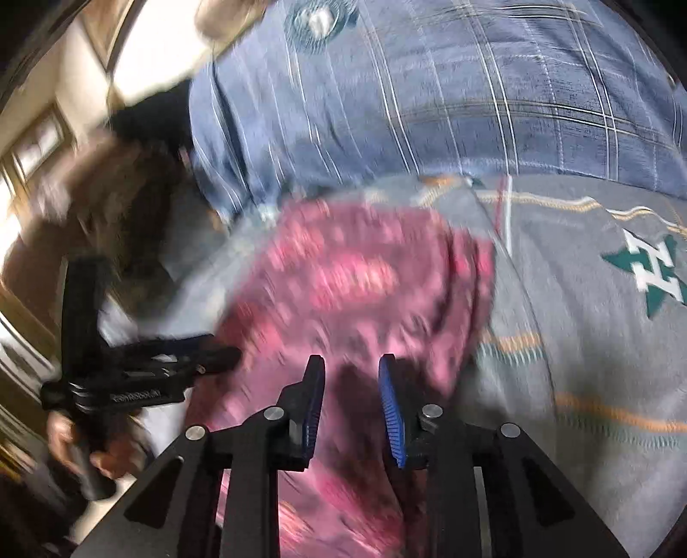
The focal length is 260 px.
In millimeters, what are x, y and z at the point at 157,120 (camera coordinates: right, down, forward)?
(-538, -487, 482)

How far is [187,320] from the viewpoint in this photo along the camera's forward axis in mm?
371

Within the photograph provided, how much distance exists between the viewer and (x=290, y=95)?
0.36 m

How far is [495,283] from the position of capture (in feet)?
0.55

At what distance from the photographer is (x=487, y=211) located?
0.23 meters

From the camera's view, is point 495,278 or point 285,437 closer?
point 285,437

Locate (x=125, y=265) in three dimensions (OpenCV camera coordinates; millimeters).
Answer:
(-420, -50, 369)

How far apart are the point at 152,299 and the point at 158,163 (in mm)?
319

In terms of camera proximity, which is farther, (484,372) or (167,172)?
(167,172)

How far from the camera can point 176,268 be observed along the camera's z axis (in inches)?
18.17

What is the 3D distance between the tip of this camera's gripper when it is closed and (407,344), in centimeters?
3.8

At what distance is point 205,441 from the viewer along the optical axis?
0.06 metres

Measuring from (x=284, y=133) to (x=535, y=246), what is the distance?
436 millimetres

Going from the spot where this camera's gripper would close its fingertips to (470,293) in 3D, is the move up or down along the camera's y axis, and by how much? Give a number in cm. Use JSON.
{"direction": "up", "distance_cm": 3.5}

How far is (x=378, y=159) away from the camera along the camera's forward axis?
363 mm

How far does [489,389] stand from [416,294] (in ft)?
0.24

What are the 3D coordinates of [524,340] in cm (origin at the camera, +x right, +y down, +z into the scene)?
(10.6, 2.9, 13.0)

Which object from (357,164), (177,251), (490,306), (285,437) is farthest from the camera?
(177,251)

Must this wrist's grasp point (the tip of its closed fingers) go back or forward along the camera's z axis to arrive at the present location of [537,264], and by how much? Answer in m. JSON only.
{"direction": "forward", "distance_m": 0.033}

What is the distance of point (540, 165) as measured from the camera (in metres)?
0.24

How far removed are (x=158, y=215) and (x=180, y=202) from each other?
0.08 meters

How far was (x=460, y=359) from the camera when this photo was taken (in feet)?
0.43

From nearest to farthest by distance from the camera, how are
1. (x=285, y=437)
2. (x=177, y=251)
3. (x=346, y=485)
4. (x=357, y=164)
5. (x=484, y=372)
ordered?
(x=285, y=437)
(x=346, y=485)
(x=484, y=372)
(x=357, y=164)
(x=177, y=251)

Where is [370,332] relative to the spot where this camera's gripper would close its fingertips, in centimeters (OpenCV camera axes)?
(1.4, -1.1, 3.3)

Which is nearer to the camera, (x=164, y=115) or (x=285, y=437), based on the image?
(x=285, y=437)

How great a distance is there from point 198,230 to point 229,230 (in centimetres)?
7.5

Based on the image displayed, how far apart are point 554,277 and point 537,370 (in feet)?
0.25
